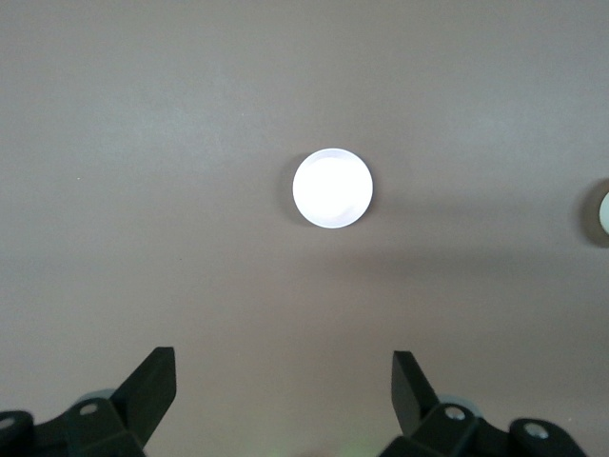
By my estimate, the pink bowl at pixel (332, 188) is 59.4 centimeters from the camera.
The 3D distance between the pink bowl at pixel (332, 188) and pixel (478, 400) comes to 46.5 centimeters.
The camera's distance to pixel (73, 291) comes out to 62.3 centimeters.
The camera is separated from pixel (6, 252) by 60.9 centimeters.
As the crow flies, pixel (547, 74) to pixel (535, 17) is 8.6 centimeters.
Given pixel (478, 400) and pixel (547, 74), the farther one from the lens is pixel (478, 400).
From where the picture was taken, pixel (535, 17) is about 55.1 centimeters away.
The distance of pixel (326, 151) from pixel (6, 252) is about 55.6 centimeters.
